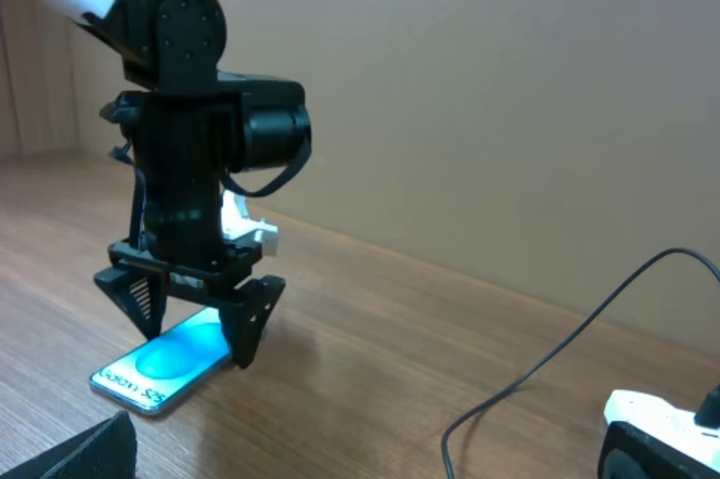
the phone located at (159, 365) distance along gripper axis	0.24 meters
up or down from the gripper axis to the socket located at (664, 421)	down
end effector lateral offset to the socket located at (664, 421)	right 0.20 meters
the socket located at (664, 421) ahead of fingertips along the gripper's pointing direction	0.18 meters
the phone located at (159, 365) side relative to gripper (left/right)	left
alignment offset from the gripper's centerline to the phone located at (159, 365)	left 0.17 meters, then down 0.16 meters
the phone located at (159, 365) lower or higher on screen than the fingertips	higher
